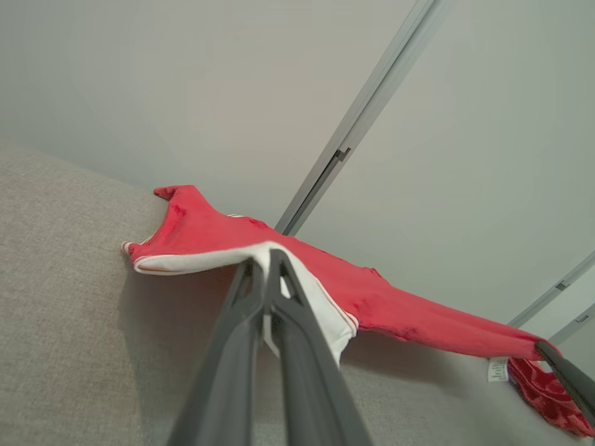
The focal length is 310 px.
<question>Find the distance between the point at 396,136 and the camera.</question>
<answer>694 millimeters or so.</answer>
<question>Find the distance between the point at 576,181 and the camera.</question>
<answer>881 millimeters or so.</answer>
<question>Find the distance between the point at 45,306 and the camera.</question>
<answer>179 millimeters or so.</answer>
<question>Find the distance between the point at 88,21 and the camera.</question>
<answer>441 millimeters or so.</answer>
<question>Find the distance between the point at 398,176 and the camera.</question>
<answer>753 millimeters or so.</answer>
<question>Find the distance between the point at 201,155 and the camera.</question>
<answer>603 millimeters or so.</answer>
